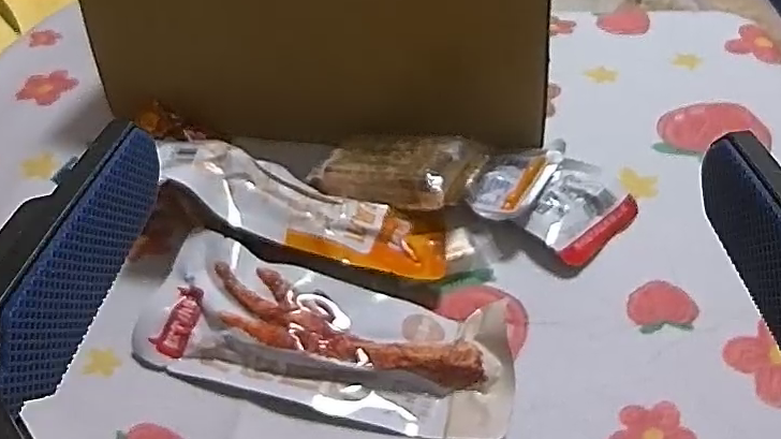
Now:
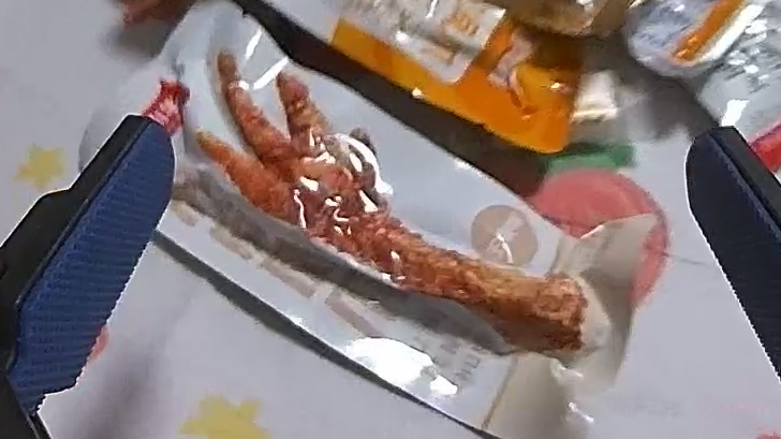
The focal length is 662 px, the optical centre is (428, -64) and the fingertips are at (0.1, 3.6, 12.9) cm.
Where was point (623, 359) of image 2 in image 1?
[515, 382]
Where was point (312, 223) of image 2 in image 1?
[306, 346]
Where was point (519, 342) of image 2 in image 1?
[450, 385]
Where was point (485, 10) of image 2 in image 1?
[375, 207]
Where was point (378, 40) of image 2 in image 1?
[315, 236]
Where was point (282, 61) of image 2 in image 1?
[257, 261]
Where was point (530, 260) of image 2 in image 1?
[442, 339]
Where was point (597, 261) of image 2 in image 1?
[480, 330]
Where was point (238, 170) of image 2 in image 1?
[251, 328]
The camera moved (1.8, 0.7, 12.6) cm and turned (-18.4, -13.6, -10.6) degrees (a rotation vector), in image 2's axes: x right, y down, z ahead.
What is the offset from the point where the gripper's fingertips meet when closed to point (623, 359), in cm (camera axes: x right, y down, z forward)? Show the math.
Match in image 1: (515, 382)
Lens distortion: too large to triangulate
Depth by eye ≈ 13.5 cm
Right of the camera ≈ 4.9 cm
Down from the camera ≈ 10.5 cm
Offset = (right, down, depth) - fingertips = (4.9, 10.5, 13.5) - (0.1, 3.6, 12.9) = (4.8, 6.9, 0.6) cm
Is that point where the fingertips would close? no
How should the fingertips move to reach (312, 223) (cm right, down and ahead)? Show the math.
Match in image 1: (306, 346)
Lens distortion: too large to triangulate
Depth by eye ≈ 15.8 cm
Right of the camera ≈ -3.0 cm
Down from the camera ≈ 7.4 cm
Offset = (right, down, depth) - fingertips = (-3.0, 7.4, 15.8) - (0.1, 3.6, 12.9) = (-3.1, 3.8, 2.9) cm
Is that point where the fingertips would close? no
